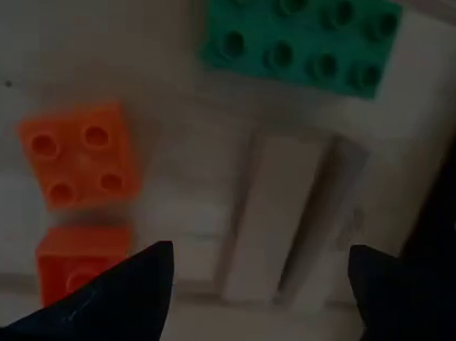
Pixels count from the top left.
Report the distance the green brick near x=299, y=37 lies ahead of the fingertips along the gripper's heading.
2.7 centimeters forward.

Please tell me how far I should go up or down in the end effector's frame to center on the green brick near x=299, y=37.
6.4 centimeters up.

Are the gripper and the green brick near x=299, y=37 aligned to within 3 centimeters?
no

